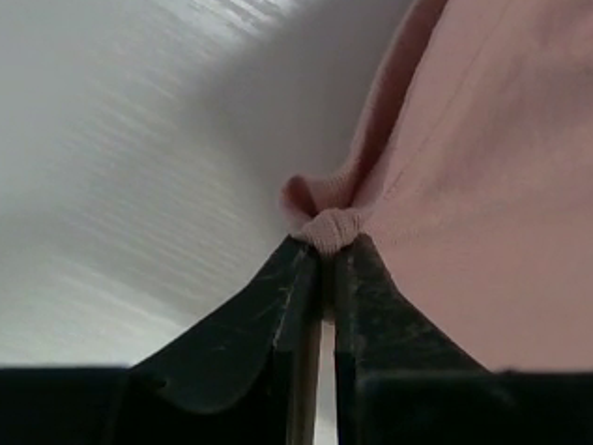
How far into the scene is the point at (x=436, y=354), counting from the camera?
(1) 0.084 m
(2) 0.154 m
(1)
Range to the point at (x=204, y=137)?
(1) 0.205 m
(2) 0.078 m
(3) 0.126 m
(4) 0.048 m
(1)
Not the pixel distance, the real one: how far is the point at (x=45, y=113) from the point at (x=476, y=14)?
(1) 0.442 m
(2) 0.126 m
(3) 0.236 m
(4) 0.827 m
(2)
